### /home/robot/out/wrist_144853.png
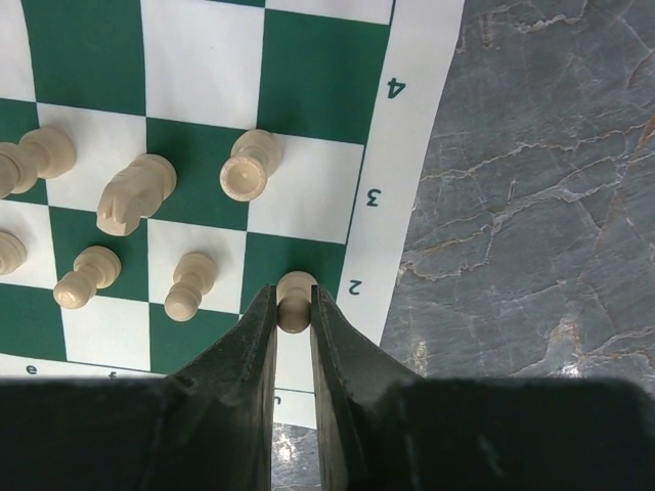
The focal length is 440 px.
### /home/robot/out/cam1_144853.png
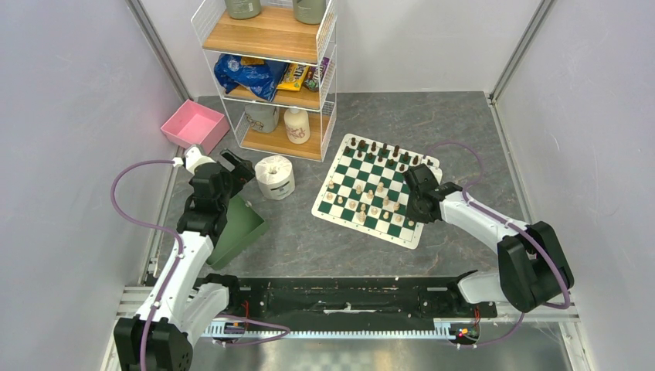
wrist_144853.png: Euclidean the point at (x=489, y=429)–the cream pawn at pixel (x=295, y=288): 12.0 centimeters.
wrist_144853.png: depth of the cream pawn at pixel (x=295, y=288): 15.1 centimeters.
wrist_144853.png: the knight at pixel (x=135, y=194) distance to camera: 12.3 centimeters.
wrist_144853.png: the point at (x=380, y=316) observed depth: 17.9 centimeters.
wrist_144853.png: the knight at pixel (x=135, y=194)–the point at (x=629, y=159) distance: 16.1 centimeters.
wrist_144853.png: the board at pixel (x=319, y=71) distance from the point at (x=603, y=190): 10.7 centimeters.
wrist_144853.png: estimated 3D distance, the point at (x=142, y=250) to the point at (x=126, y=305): 2.7 centimeters.
